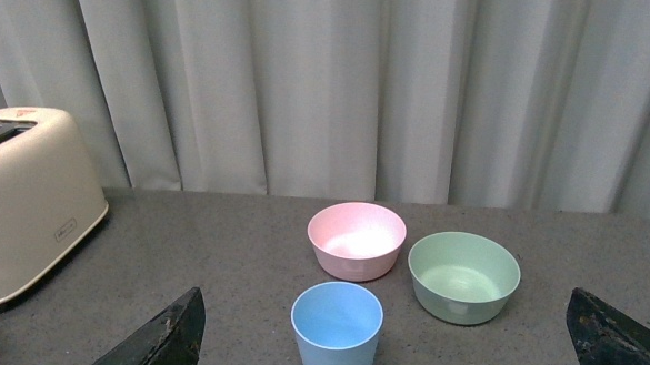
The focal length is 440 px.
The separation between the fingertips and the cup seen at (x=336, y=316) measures 13 inches.
